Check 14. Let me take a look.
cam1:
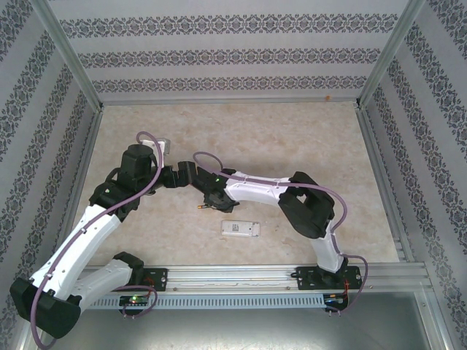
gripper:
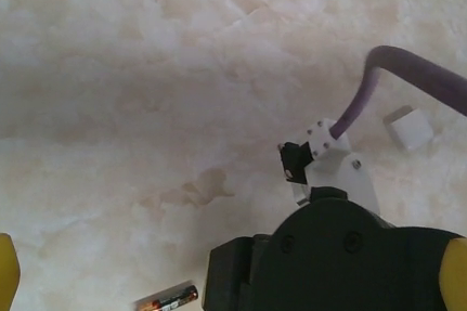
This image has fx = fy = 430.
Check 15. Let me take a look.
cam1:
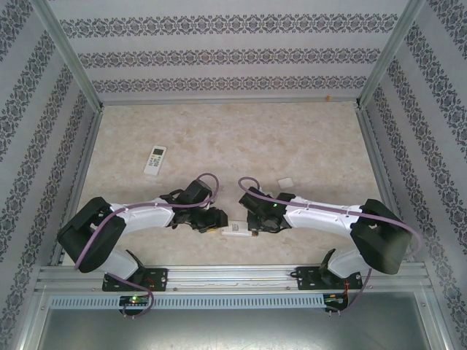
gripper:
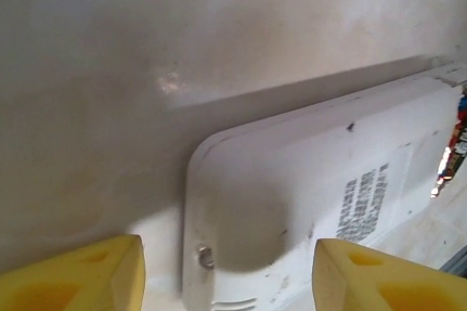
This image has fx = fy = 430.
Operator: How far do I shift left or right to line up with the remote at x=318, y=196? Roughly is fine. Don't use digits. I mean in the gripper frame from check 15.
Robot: right by two centimetres
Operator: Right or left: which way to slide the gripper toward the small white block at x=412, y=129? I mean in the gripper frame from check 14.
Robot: right
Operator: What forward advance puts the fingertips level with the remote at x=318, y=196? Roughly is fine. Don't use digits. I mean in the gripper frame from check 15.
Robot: one centimetre
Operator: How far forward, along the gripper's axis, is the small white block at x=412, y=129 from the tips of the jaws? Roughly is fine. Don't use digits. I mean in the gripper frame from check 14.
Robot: thirty-three centimetres
